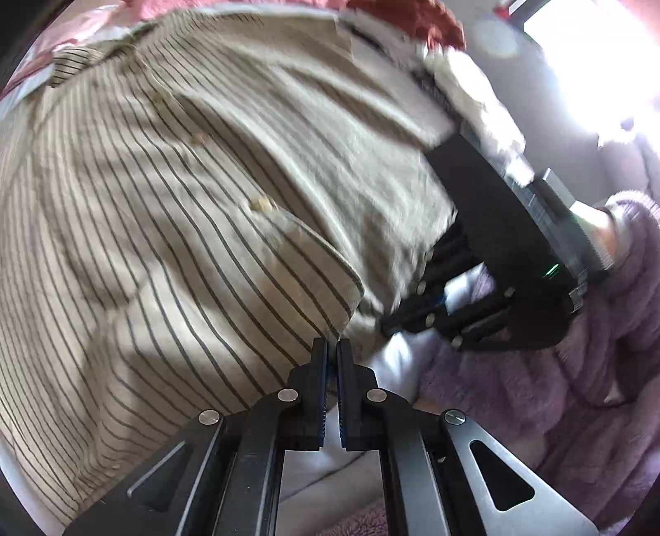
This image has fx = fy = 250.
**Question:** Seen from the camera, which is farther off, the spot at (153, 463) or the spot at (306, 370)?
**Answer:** The spot at (306, 370)

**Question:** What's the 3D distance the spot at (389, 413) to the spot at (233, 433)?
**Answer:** Roughly 4.9 cm

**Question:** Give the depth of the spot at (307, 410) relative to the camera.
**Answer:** Roughly 7.7 cm

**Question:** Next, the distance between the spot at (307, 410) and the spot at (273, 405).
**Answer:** Roughly 1.1 cm

